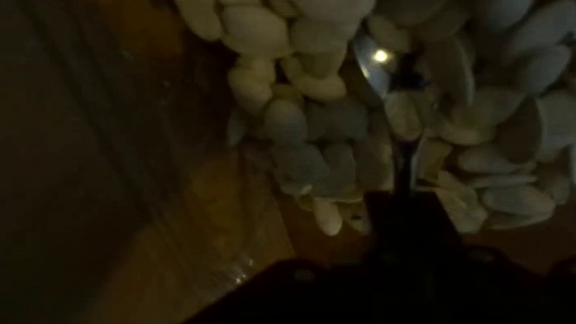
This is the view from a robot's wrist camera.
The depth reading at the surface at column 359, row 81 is 15.3 centimeters.
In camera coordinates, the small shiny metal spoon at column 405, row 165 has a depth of 16.3 centimeters.
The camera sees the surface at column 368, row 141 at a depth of 17.3 centimeters.
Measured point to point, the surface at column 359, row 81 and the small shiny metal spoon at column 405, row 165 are 2.7 centimeters apart.
